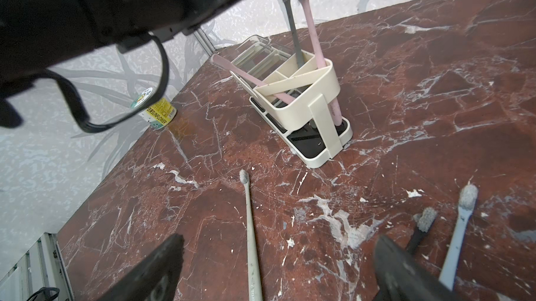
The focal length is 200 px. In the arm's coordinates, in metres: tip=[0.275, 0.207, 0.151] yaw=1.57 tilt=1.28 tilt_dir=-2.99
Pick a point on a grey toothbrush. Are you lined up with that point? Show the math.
Grey toothbrush: pixel (299, 54)
Where the gripper would land if lowered straight down: (344, 291)
Offset right in the image: about 0.018 m (as if seen from straight overhead; perspective puts the point's pixel left of the landing spot)
Offset up in the image: about 0.210 m
Image right, in the arm's axes = (cos(yaw), sin(yaw)) = (cos(1.57), sin(1.57)) = (0.001, 1.000)
Image up, in the arm's axes = (-sin(yaw), cos(yaw)) = (-1.000, 0.001)
Move = offset right * image right + offset up * image up = 0.018 * (0.001, 1.000) + 0.210 * (-1.000, 0.001) = (-0.210, 0.018) m
Target = tip + move = (0.275, 0.207) + (-0.210, 0.018) = (0.065, 0.225) m
Length of the move = sqrt((-0.210)^2 + 0.018^2) = 0.211 m
Lined up (within 0.02 m)? 0.211 >= 0.02, so no
